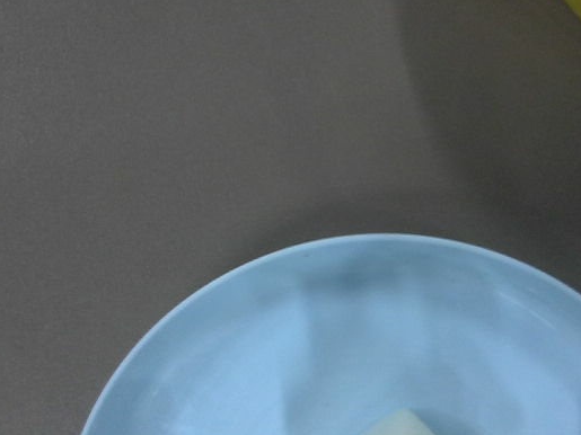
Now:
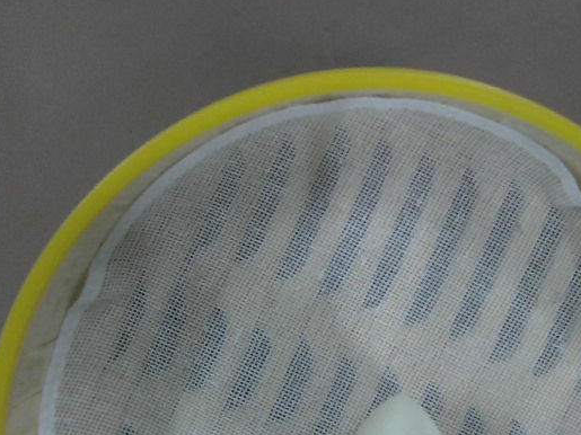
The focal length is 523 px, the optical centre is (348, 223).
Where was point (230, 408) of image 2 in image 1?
out of view
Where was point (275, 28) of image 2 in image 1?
out of view
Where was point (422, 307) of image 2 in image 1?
out of view
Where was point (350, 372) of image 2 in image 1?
out of view
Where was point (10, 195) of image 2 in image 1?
out of view
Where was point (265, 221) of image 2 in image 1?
out of view
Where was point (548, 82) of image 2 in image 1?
out of view
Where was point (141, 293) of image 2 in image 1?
out of view
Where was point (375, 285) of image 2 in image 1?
out of view
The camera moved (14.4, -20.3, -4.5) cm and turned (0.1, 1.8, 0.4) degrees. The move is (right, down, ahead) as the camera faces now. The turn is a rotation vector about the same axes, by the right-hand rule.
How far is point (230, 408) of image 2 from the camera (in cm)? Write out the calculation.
Match in image 1: out of view, so can't triangulate
Depth ≈ 18.1 cm
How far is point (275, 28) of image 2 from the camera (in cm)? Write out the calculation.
Match in image 1: out of view, so can't triangulate
Depth ≈ 20.1 cm
